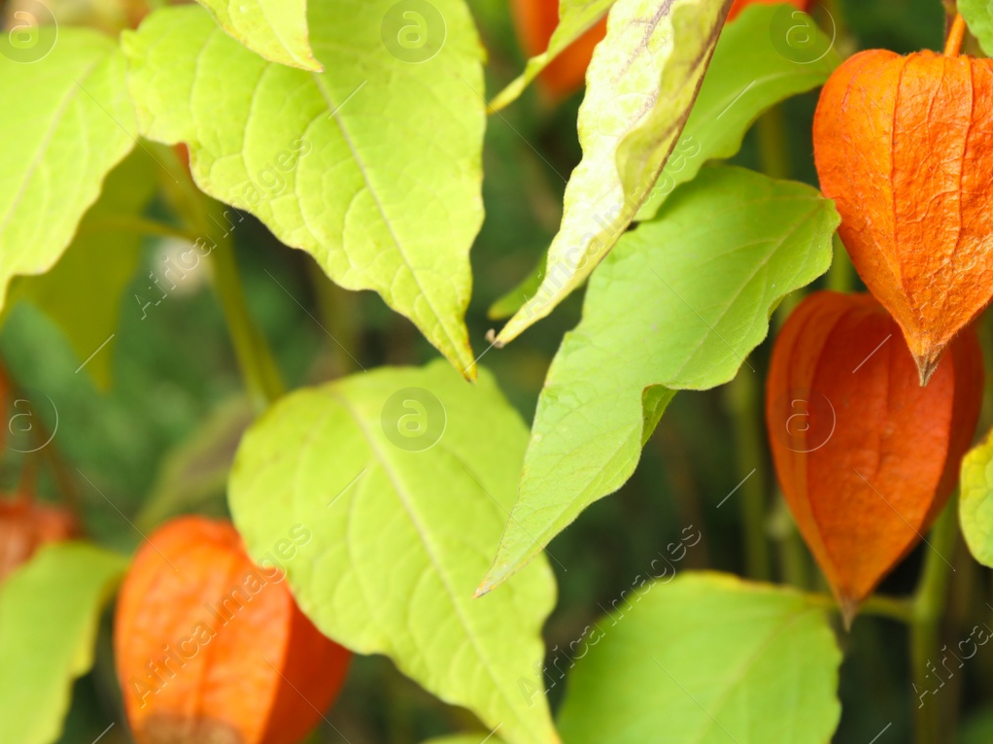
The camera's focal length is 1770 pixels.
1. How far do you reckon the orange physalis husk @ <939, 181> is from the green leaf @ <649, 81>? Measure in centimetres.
5.2 centimetres
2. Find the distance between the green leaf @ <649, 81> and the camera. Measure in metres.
0.281 metres
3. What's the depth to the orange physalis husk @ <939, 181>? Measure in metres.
0.292 metres
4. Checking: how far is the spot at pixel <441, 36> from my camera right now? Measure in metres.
0.353 metres
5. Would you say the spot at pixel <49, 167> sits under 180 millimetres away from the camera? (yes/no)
no
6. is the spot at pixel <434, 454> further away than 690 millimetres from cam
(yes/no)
no
